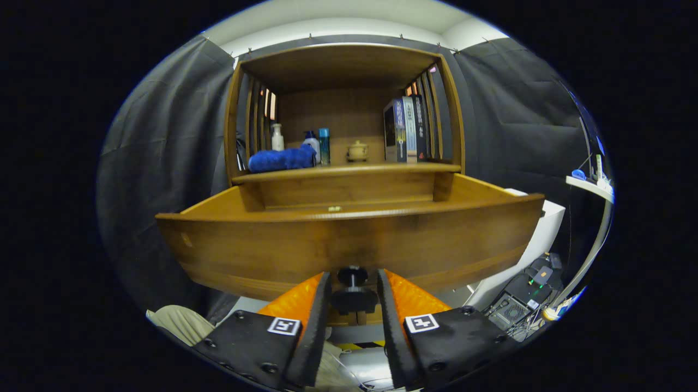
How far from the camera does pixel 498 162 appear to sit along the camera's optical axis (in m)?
0.846

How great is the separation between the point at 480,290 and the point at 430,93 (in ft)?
2.394

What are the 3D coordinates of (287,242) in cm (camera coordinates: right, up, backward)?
(-5.5, -3.7, -13.6)

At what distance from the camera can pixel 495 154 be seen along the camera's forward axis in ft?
2.792

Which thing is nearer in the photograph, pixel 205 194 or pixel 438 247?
pixel 438 247

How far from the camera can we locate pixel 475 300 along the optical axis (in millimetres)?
423

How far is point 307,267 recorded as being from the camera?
146mm

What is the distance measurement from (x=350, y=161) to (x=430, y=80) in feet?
1.377

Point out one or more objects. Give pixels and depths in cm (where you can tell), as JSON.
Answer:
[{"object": "blue rolled towel", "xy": [282, 160], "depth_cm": 38.8}, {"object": "wooden drawer", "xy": [349, 239], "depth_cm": 13.7}, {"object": "small clay pot", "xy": [357, 151], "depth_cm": 57.8}, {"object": "black knob", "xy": [353, 298]}, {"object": "blue-capped bottle", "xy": [324, 146], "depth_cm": 57.4}, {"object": "white bottle", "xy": [277, 137], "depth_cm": 53.7}]

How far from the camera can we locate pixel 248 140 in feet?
1.260

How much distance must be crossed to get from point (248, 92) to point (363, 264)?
562 mm

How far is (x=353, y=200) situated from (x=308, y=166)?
6.08 inches

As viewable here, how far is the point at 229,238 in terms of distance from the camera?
0.440 feet

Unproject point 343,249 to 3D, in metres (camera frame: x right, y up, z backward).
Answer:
(-0.009, -0.043, -0.140)

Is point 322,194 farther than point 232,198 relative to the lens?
Yes

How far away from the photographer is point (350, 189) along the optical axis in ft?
1.499

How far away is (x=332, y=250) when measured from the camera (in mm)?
140

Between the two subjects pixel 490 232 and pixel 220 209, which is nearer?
pixel 490 232
